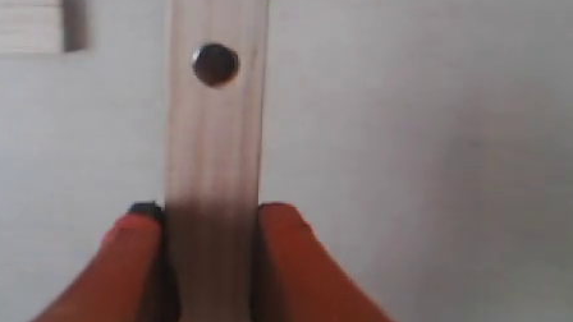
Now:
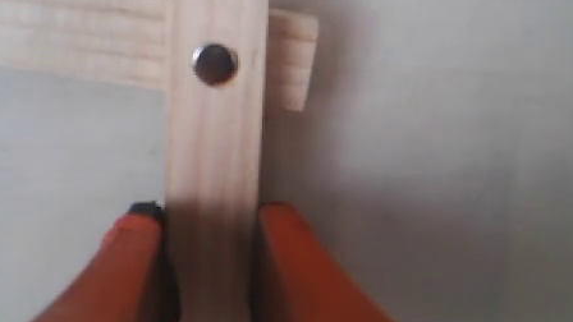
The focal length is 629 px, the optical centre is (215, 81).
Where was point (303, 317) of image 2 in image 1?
on the gripper
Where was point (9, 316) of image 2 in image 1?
out of view
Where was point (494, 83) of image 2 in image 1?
out of view
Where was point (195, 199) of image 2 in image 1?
moved
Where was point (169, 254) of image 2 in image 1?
on the gripper
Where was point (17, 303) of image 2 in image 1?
out of view
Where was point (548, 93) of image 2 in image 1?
out of view
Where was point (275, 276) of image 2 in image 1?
on the gripper
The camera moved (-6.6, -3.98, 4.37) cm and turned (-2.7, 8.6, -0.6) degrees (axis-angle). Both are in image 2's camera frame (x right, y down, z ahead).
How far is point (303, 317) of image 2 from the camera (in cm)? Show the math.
Same point in image 1: it moves with the camera, so can't triangulate
Estimated depth ~ 7.6 cm
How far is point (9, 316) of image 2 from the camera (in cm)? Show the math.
Same point in image 1: out of view, so can't triangulate
Estimated depth ~ 13.5 cm
